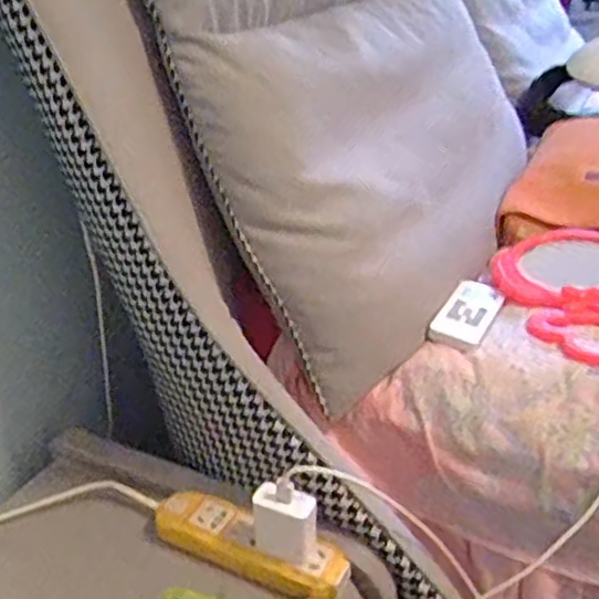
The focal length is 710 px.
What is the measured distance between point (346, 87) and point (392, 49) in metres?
0.170

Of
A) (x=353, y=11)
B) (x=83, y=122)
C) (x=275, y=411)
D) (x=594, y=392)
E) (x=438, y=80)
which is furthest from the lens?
(x=438, y=80)

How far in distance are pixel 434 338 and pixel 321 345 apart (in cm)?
14.5

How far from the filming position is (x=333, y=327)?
0.752 m

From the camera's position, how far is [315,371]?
749mm

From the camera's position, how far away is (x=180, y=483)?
758 millimetres

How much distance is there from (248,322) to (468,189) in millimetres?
439

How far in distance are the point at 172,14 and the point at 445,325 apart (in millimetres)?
449

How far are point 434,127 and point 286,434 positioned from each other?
57.2 centimetres

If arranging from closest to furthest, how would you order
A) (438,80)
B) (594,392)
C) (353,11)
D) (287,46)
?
(594,392), (287,46), (353,11), (438,80)

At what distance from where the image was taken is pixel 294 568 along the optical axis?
622 mm

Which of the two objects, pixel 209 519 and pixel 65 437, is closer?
pixel 209 519

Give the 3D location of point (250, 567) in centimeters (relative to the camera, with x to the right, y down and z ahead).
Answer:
(-4.5, 23.0, 63.4)

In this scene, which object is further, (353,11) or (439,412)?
(353,11)

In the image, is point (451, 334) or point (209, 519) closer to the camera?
point (209, 519)

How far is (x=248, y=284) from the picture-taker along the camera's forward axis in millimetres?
764

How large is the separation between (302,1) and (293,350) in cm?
43.3

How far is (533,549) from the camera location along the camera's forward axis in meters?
0.748

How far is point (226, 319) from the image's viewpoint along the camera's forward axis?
67.0 centimetres

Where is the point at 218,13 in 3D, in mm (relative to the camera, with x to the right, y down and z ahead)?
(-82, -292, 694)

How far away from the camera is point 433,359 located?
0.794 metres

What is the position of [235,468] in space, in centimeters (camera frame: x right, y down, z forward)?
(-6.5, 16.5, 71.5)

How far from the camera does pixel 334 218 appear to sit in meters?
0.739
